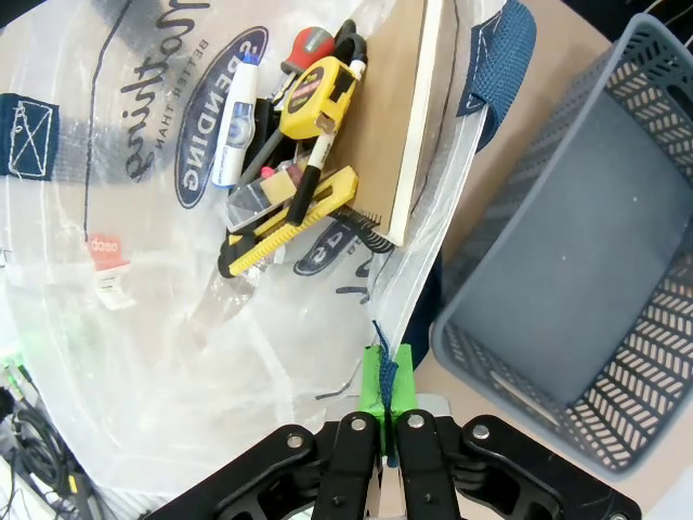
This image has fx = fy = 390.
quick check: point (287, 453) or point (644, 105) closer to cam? Point (287, 453).
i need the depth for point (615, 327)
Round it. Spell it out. Twelve inches.
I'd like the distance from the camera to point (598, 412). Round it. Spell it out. Twelve inches.
